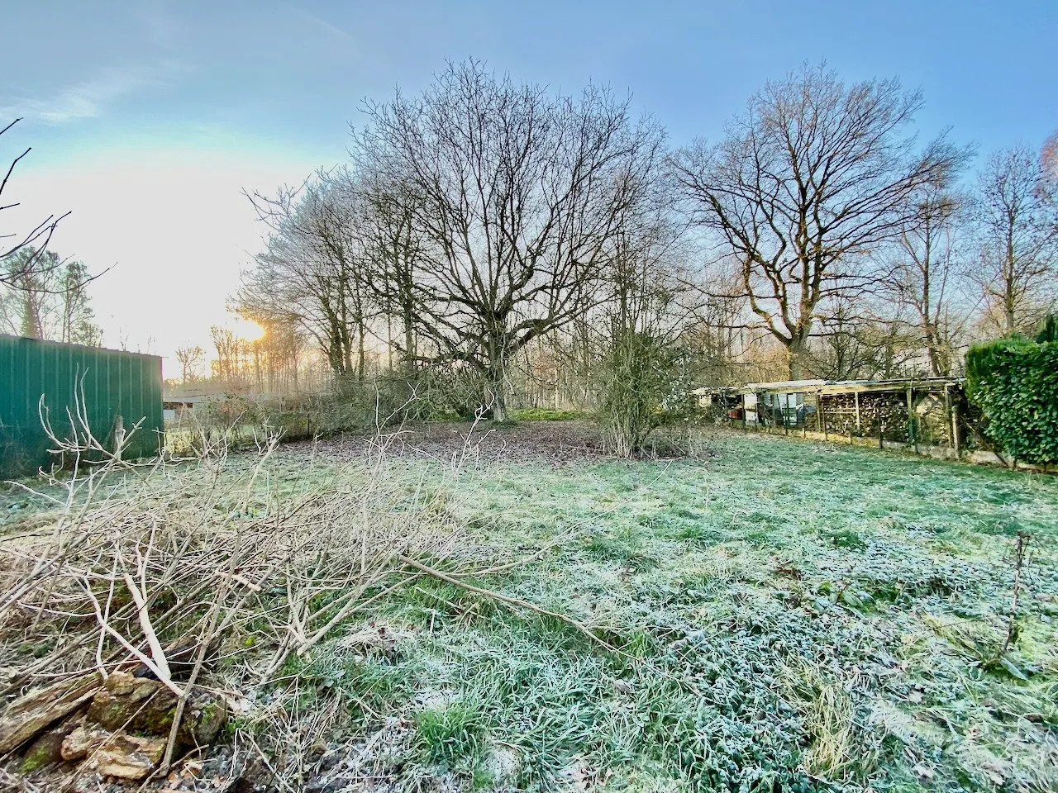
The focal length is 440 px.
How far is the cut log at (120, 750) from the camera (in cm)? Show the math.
Edges: (61, 745), (160, 761)
True size ≈ 32.0 cm
Size in pixels = sqrt((160 - 61)^2 + (761 - 745)^2) = 100 px
Distance = focal length * true size / size in pixels = 440 * 32.0 / 100 = 140.8 cm
